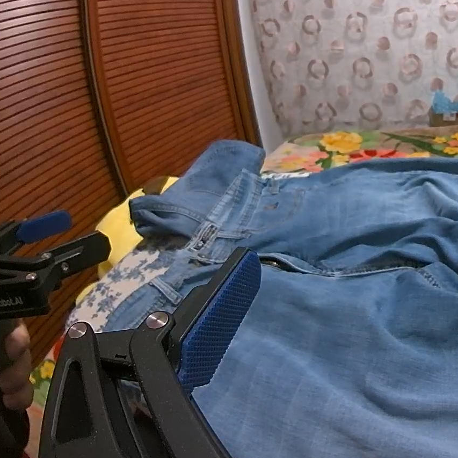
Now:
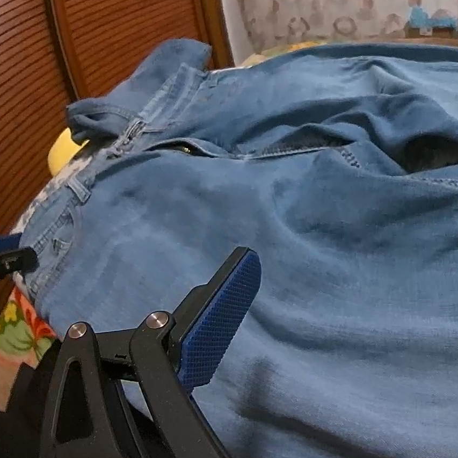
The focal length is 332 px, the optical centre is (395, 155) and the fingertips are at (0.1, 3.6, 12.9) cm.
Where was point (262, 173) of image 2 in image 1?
[360, 292]
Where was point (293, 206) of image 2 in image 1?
[391, 318]
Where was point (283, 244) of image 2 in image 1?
[393, 349]
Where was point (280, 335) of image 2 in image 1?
[395, 411]
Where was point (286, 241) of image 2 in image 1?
[394, 346]
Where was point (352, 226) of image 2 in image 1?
[440, 331]
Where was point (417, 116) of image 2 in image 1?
out of view
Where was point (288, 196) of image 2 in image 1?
[385, 310]
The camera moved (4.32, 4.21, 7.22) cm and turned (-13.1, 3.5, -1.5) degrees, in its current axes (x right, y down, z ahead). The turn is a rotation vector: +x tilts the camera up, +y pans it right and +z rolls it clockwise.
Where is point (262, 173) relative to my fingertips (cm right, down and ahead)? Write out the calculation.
In image 1: (360, 292)
Lens distortion: large, but it has little effect on this depth
With the camera's turn undone = (360, 292) rotated by (13.1, -3.5, 1.5) degrees = (340, 209)
Shift in x = 340 - 262 = 78 px
Pixels from centre = 340 - 395 = -55 px
Depth = (focal length * move right - pixels from centre * move ahead) / shift = (332 * 4.32 - (-55) * 7.22) / 78 = (1434.24 - (-397.1)) / 78 = 1831.34 / 78 = 23.5 cm
Right of the camera: about -10.0 cm
Down from the camera: about 1.3 cm
From the fingertips = (right, down, depth) - fingertips = (-10.0, 1.3, 23.5) - (0.1, 3.6, 12.9) = (-10.1, -2.3, 10.6) cm
Would closing now pinch that exact spot? no
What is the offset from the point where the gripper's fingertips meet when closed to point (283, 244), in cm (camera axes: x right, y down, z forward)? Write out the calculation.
In image 1: (393, 349)
Lens distortion: large, but it has little effect on this depth
With the camera's turn undone = (393, 349) rotated by (13.1, -3.5, 1.5) degrees = (370, 258)
Shift in x = 370 - 283 = 87 px
Pixels from centre = 370 - 395 = -25 px
Depth = (focal length * move right - pixels from centre * move ahead) / shift = (332 * 4.32 - (-25) * 7.22) / 87 = (1434.24 - (-180.5)) / 87 = 1614.74 / 87 = 18.6 cm
Right of the camera: about -6.7 cm
Down from the camera: about 5.3 cm
From the fingertips = (right, down, depth) - fingertips = (-6.7, 5.3, 18.6) - (0.1, 3.6, 12.9) = (-6.8, 1.7, 5.7) cm
Would closing now pinch that exact spot? no
